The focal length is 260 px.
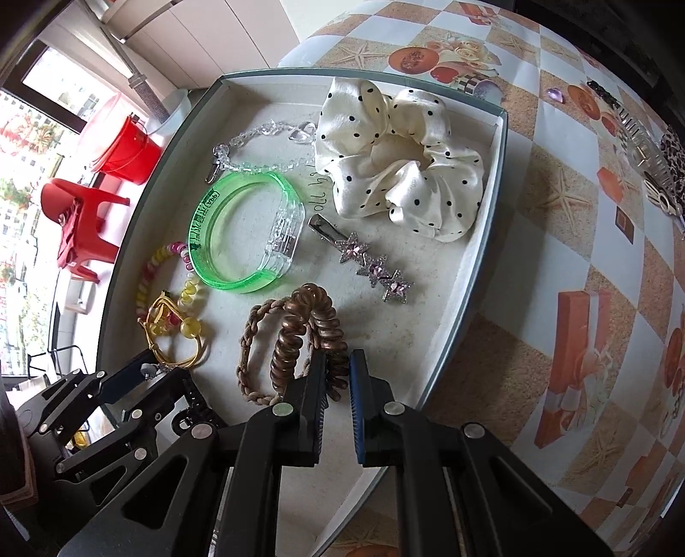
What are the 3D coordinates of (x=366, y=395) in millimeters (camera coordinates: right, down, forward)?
(11, 35, 86)

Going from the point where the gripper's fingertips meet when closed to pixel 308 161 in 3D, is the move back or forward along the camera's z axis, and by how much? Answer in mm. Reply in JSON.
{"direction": "forward", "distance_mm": 18}

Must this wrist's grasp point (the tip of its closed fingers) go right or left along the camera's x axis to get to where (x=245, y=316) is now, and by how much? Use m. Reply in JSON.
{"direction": "left", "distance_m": 0.053}

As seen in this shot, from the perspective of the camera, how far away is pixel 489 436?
0.197 ft

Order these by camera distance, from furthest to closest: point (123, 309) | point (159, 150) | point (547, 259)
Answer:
point (159, 150), point (123, 309), point (547, 259)

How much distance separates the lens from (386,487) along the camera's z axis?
0.122 meters

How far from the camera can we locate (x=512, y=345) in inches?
4.59

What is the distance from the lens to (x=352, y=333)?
13.3 cm

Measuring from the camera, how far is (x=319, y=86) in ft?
0.452

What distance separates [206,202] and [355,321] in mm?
120

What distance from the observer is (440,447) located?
63 mm

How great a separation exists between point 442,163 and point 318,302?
0.301 feet

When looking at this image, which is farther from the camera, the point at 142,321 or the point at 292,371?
the point at 142,321

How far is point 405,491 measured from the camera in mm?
47

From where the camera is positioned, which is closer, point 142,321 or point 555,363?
point 555,363

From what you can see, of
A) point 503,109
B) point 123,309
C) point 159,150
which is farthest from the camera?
point 159,150

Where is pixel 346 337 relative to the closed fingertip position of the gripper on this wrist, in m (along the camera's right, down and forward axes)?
(0.005, -0.014, 0.004)

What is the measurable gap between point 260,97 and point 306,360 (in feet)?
0.653

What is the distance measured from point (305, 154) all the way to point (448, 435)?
0.163 meters

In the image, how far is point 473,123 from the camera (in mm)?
114

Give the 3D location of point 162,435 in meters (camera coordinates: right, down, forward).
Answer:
(-0.140, 0.115, 0.156)

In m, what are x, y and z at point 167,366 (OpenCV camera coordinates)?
(-0.117, 0.052, 0.152)

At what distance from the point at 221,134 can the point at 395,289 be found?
7.11 inches

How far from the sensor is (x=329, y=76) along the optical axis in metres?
0.126

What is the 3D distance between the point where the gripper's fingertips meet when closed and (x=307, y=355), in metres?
0.017

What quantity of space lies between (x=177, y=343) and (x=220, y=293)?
5.2cm

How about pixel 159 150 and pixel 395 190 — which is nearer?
pixel 395 190
